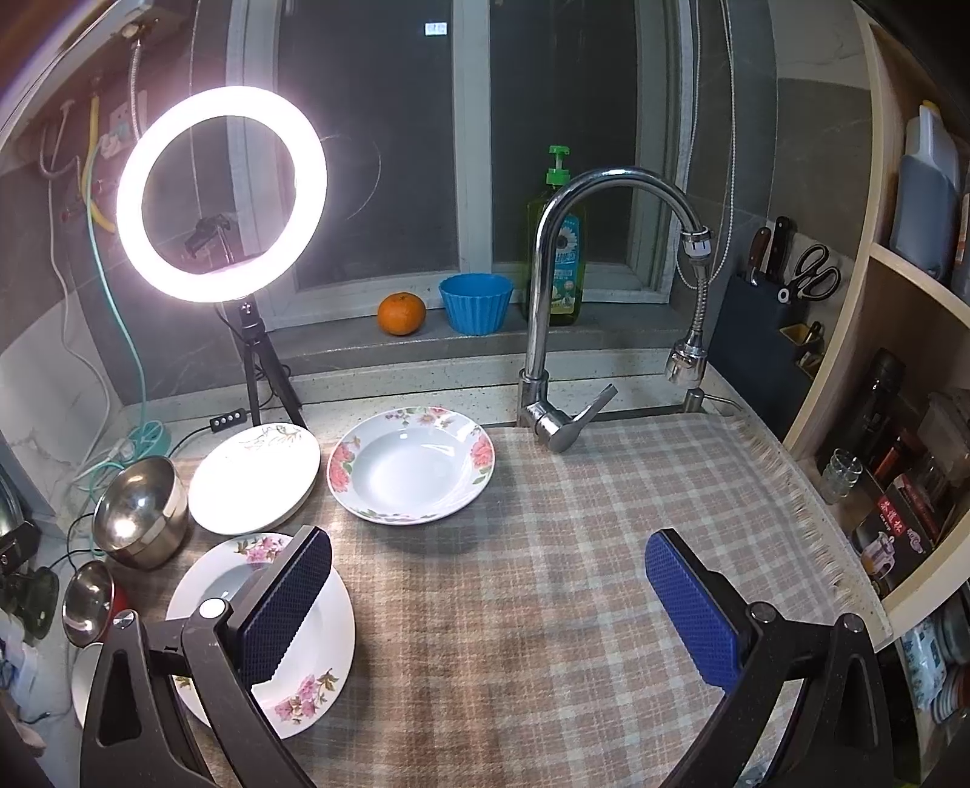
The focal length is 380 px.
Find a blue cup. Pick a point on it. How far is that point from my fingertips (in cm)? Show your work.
Where the fingertips would meet: pixel (490, 524), depth: about 12.9 cm
Blue cup: pixel (476, 299), depth: about 50.6 cm
Ahead = object depth - fingertip depth = 50.6 - 12.9 = 37.7 cm
Right of the fingertips: about -1.5 cm
Down from the fingertips: about -20.6 cm
Straight-line distance = sqrt(ahead^2 + right^2 + down^2) = sqrt(37.7^2 + (-1.5)^2 + (-20.6)^2) = 43.0 cm
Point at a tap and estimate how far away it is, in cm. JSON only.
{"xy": [557, 430], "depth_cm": 41.0}
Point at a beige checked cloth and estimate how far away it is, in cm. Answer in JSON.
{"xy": [520, 652], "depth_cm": 26.2}
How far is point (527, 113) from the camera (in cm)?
45.5
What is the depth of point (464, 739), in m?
0.20
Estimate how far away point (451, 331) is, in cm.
57.1
